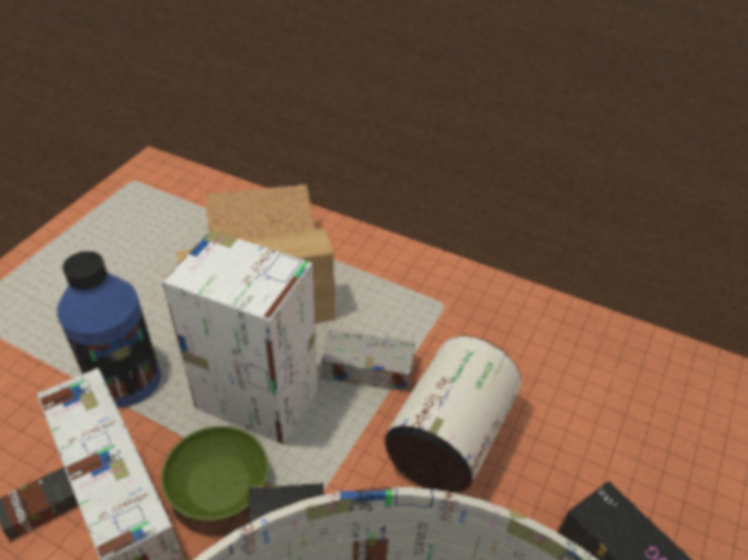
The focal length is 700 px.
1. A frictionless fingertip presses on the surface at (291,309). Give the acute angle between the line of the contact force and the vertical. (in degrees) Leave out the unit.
89
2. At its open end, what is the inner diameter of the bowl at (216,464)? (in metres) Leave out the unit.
0.078
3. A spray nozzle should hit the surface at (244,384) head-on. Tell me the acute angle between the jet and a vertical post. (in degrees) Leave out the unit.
90
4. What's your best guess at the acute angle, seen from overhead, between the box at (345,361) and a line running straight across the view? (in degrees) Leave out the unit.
9
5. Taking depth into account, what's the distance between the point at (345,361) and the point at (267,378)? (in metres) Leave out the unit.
0.106
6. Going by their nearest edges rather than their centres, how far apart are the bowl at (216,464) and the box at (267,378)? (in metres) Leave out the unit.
0.013
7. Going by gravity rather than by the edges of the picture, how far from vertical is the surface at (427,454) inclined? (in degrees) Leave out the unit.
0
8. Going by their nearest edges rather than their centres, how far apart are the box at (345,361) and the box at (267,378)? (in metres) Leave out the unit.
0.012
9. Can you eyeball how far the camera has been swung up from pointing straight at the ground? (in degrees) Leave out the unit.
46
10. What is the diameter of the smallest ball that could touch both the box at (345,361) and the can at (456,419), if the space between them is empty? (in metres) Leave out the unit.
0.015
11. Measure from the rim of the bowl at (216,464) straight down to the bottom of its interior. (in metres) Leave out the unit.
0.019
